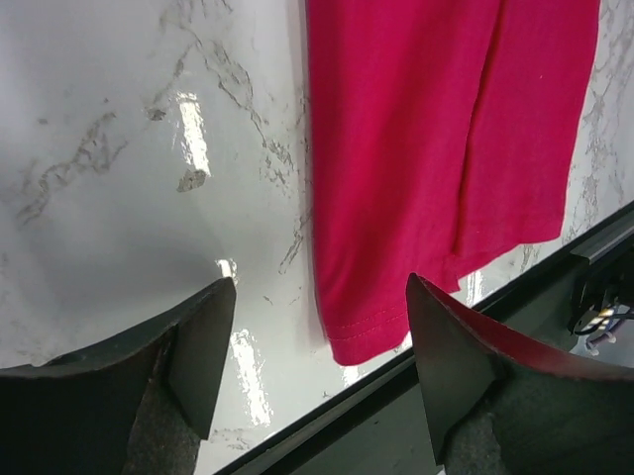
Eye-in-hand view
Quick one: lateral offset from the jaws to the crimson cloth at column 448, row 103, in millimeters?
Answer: Right 62 millimeters
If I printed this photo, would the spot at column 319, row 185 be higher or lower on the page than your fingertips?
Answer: Higher
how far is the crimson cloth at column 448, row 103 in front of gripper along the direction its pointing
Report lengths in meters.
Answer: 0.086 meters
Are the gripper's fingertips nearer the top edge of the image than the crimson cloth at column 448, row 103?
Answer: No
